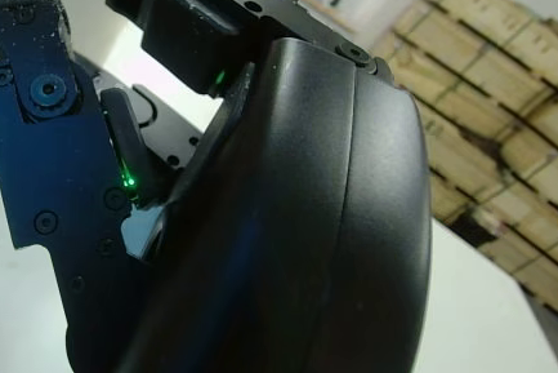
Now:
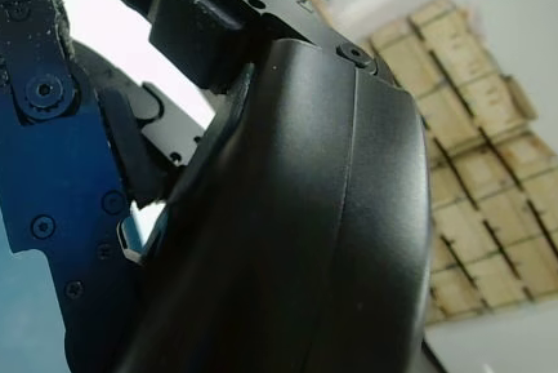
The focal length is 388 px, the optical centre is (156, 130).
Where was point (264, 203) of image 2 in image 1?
on the gripper
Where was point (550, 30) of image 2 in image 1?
out of view
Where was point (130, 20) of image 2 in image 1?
hidden
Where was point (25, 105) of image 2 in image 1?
on the gripper
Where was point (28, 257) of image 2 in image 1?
hidden
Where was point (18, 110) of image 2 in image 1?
on the gripper
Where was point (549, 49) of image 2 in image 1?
out of view
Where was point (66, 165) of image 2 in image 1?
on the gripper
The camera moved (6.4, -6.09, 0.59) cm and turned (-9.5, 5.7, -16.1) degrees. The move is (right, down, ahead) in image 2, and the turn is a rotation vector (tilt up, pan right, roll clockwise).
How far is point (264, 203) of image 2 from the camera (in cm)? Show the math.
Match in image 1: it moves with the camera, so can't triangulate
Depth ≈ 5.3 cm
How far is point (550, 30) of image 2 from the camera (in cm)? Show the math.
Match in image 1: out of view, so can't triangulate
Depth ≈ 249.1 cm
